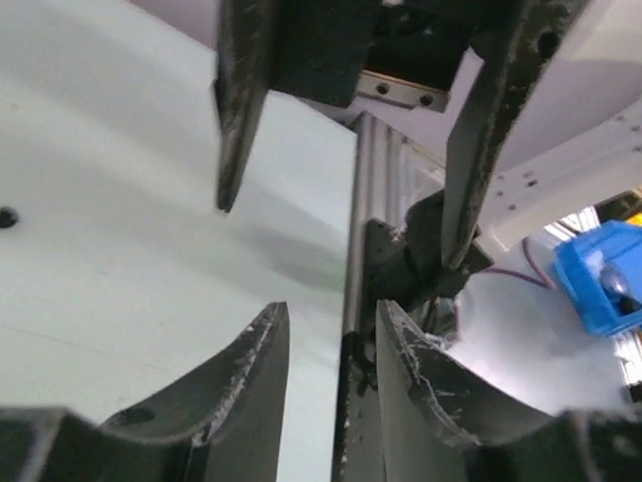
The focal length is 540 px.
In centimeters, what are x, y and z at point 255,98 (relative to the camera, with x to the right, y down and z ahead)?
(-2.2, -4.9, 18.4)

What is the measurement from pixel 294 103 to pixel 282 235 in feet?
0.761

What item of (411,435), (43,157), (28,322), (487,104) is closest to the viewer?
(411,435)

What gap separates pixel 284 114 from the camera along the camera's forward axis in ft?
2.287

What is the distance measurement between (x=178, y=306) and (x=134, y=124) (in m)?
0.203

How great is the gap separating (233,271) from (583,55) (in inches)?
13.53

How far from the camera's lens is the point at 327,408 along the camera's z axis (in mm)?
492

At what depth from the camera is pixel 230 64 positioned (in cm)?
17.9

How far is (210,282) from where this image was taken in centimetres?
49.7

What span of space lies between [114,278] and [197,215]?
0.110m

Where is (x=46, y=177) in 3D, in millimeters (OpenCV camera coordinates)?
(-233, -54, 464)

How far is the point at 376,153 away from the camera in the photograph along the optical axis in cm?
76.4

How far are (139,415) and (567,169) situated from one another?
0.462 metres

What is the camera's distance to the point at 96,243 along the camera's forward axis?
1.494ft

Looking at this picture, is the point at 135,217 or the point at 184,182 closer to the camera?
the point at 135,217

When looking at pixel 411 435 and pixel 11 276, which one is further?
pixel 11 276

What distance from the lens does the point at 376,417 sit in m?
0.512

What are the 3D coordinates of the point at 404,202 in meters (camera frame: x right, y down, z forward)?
(0.115, -0.053, 0.738)

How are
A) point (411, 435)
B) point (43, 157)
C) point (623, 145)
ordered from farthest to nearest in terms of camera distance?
1. point (43, 157)
2. point (623, 145)
3. point (411, 435)

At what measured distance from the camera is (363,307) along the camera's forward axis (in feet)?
1.900

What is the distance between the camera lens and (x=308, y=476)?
0.446 meters

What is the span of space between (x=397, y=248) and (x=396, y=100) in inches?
16.25

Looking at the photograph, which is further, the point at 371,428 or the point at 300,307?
the point at 300,307
